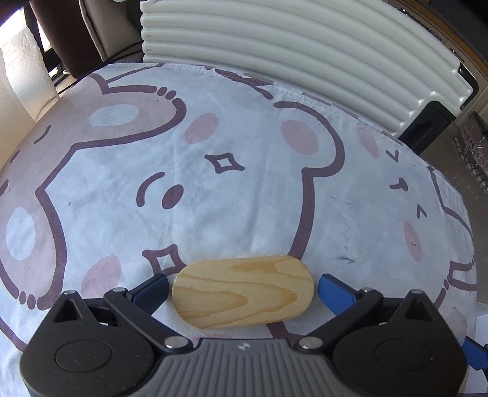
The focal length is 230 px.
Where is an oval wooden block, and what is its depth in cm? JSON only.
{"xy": [244, 291], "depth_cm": 13.8}
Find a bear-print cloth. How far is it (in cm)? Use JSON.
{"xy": [155, 168], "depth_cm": 18.9}
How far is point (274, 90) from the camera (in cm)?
25.3
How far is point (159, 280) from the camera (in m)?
0.13
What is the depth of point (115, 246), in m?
0.15
